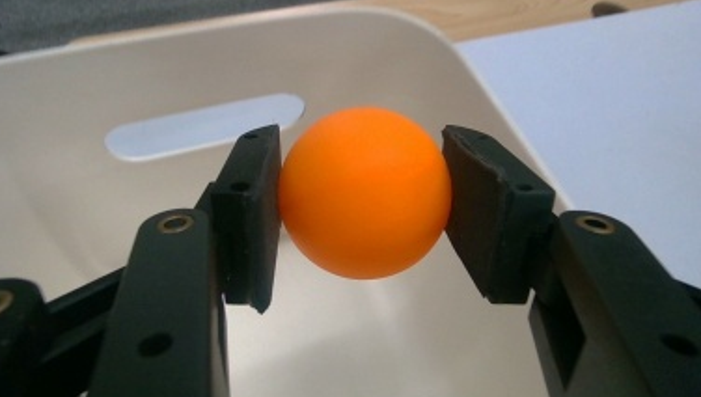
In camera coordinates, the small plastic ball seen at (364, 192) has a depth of 0.091 m.
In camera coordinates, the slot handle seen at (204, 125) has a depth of 0.285 m.
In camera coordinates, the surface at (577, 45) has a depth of 0.384 m.
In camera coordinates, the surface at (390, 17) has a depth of 0.147 m.
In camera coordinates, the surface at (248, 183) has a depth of 0.082 m.
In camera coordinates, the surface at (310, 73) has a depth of 0.163 m.
